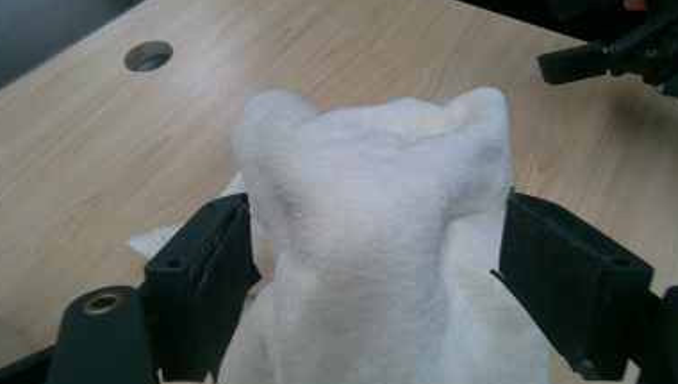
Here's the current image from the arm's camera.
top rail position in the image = No top rail in this image
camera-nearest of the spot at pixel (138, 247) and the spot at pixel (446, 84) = spot at pixel (138, 247)
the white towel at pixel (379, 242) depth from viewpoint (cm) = 16.7
